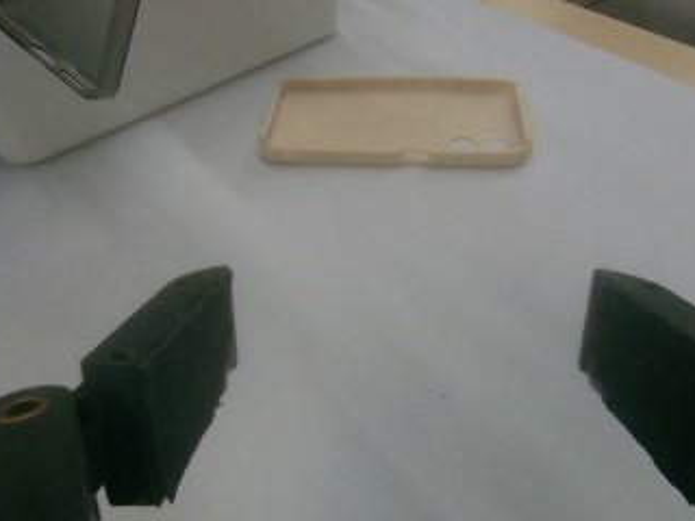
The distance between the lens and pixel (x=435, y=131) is 29.5 cm.
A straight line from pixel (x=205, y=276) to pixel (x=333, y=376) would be 12.4 cm long.
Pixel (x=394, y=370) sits 20.4 cm from the camera.
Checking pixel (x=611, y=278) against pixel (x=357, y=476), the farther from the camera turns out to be pixel (x=357, y=476).
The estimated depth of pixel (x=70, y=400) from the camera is 6.4 cm.
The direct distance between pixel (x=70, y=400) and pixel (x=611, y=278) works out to 9.1 cm.
